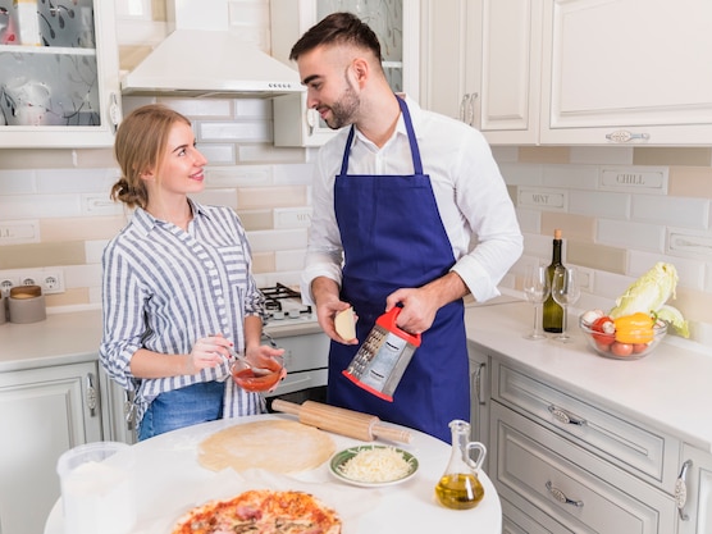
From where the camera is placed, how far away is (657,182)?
2.29 metres

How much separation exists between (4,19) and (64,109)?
1.05 feet

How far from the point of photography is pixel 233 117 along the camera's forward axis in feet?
9.48

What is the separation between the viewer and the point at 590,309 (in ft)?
8.57

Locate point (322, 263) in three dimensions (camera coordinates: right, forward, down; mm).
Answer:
(-94, 2048, -11)

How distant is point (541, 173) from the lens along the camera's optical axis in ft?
9.15

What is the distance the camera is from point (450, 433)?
1911mm

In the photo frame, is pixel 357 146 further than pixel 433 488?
Yes

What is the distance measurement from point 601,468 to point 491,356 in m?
0.51

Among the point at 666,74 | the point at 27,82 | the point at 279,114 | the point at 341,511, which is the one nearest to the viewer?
the point at 341,511

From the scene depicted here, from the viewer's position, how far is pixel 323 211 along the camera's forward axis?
2.09 m

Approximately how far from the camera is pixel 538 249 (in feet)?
9.32

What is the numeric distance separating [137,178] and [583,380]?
125cm

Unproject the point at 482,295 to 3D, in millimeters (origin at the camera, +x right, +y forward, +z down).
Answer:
(313, 1834, 70)

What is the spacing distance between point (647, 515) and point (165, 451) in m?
1.13

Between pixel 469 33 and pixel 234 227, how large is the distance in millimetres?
1173

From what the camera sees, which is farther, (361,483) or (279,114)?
(279,114)

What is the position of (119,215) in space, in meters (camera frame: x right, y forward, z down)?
(-0.89, 2.77, -0.19)

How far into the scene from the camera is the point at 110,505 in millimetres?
1197

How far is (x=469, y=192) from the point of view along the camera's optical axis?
73.6 inches

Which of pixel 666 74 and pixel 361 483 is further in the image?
pixel 666 74

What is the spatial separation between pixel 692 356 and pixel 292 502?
140cm

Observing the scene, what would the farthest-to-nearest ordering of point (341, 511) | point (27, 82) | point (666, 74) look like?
point (27, 82)
point (666, 74)
point (341, 511)
